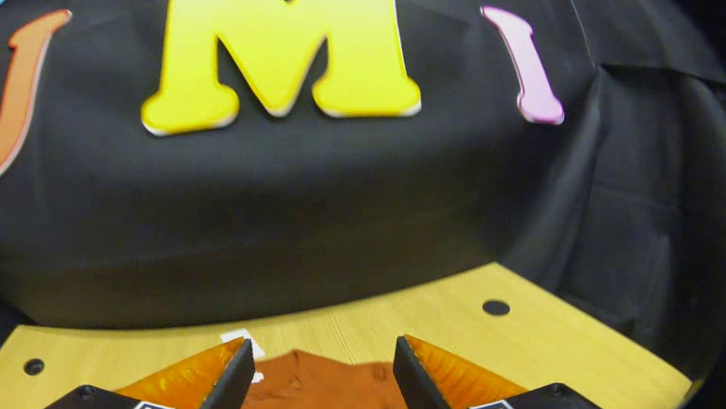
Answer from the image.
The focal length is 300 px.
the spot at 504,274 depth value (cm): 61.6
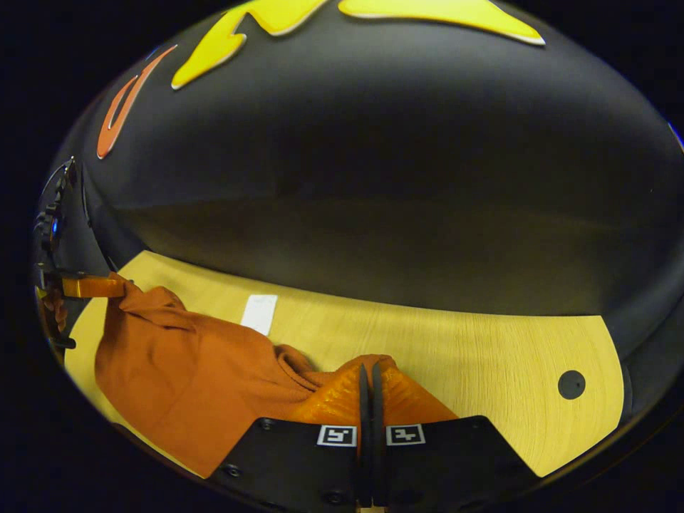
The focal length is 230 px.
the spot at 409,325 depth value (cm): 25.6
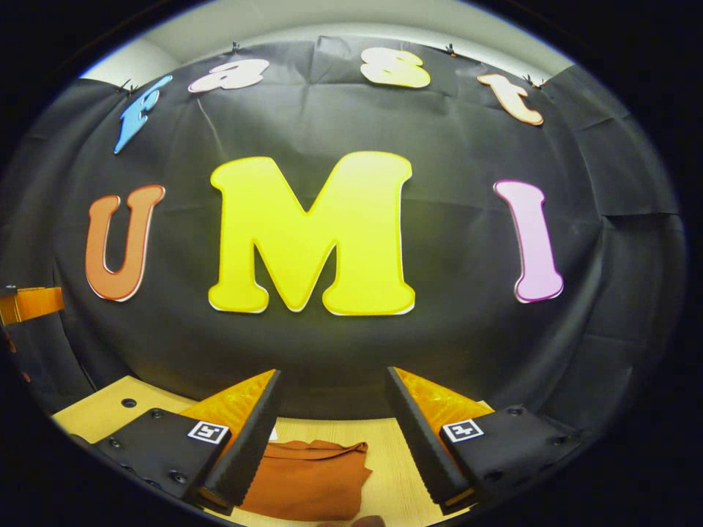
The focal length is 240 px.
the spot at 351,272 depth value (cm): 38.8
